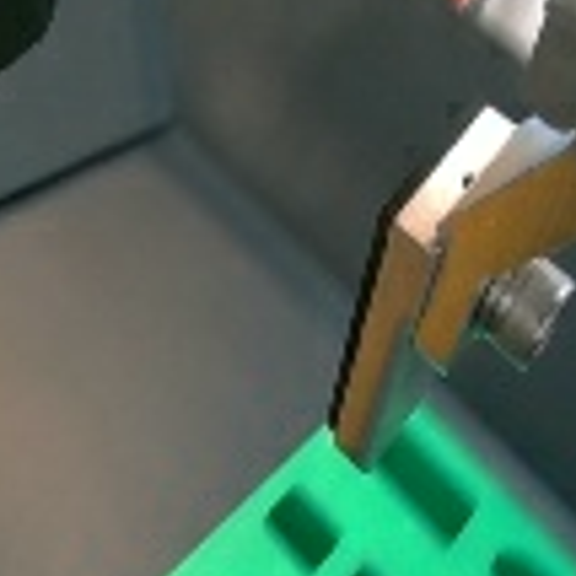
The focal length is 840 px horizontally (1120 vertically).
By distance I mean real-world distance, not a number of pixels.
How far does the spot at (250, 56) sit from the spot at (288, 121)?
4.3 cm.
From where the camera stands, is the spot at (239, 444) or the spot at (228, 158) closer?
The spot at (239, 444).
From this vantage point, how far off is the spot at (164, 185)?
56.7 cm.
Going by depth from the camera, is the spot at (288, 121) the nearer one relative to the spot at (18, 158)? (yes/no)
No.
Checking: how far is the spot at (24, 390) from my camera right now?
41.1 cm.
